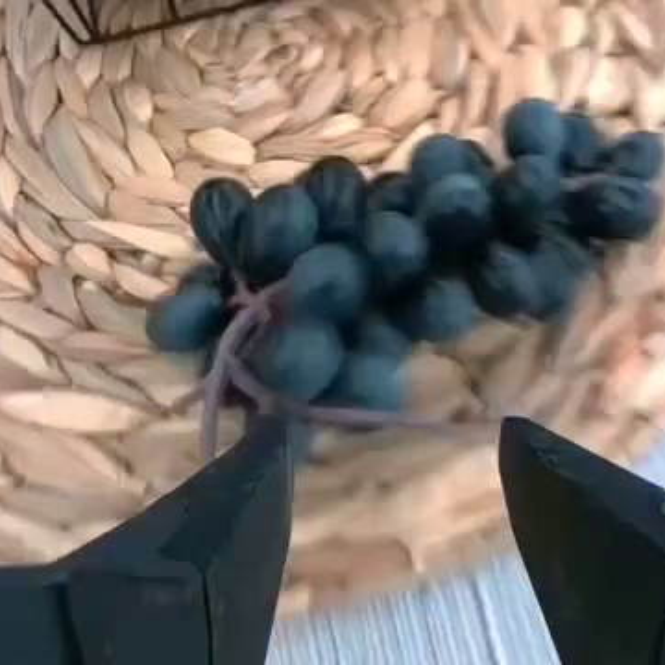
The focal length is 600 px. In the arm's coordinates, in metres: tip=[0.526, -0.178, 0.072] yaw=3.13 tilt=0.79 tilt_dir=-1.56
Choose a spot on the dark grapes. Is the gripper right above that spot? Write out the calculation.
Dark grapes: at (390, 259)
Spot straight below the gripper: (394, 488)
Offset right in the image ~ -0.001 m
Offset up in the image ~ 0.043 m
Image right, in the arm's axes = (cos(yaw), sin(yaw)) = (cos(3.13), sin(3.13)) = (-1.000, 0.012)
Image up, in the arm's axes = (-sin(yaw), cos(yaw)) = (-0.012, -1.000)
Move = offset right * image right + offset up * image up = -0.001 * (-1.000, 0.012) + 0.043 * (-0.012, -1.000) = (0.000, -0.043) m
Target = tip + move = (0.526, -0.178) + (0.000, -0.043) = (0.526, -0.221) m
Distance to move = sqrt(0.000**2 + (-0.043)**2) = 0.043 m
Lined up (within 0.02 m)? 0.043 >= 0.02, so no
